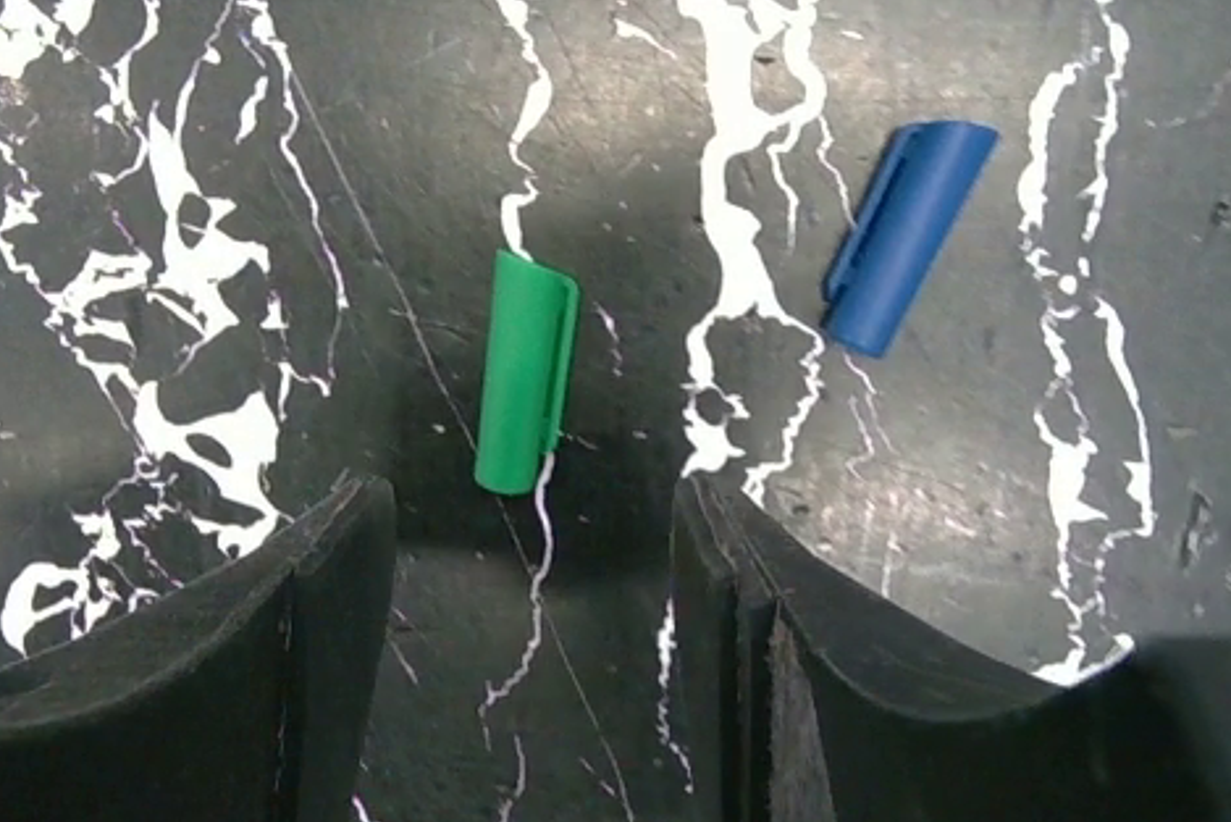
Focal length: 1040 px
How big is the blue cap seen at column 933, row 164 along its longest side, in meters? Around 0.040 meters long.
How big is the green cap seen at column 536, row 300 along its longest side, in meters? Around 0.040 meters long.
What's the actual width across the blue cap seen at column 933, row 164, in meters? Roughly 0.015 meters.
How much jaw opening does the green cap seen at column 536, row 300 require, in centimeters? That'd be about 1.4 centimeters.
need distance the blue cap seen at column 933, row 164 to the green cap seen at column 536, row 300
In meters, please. Just about 0.069 meters.
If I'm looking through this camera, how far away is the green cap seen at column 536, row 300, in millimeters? Estimated at 175 millimeters.
